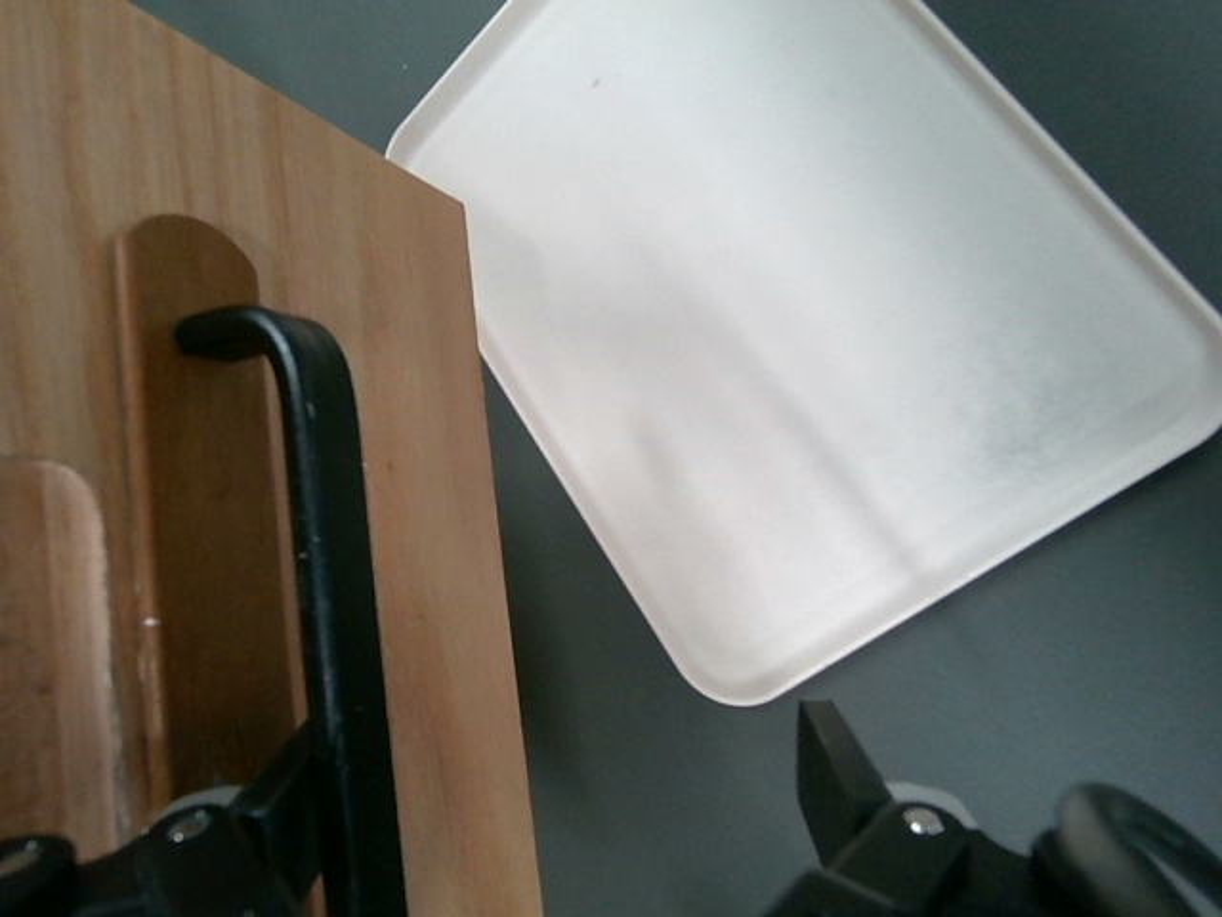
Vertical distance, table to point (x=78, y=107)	26.7 cm.
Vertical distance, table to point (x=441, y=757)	20.5 cm.
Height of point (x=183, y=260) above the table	25.2 cm.
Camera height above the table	35.2 cm.
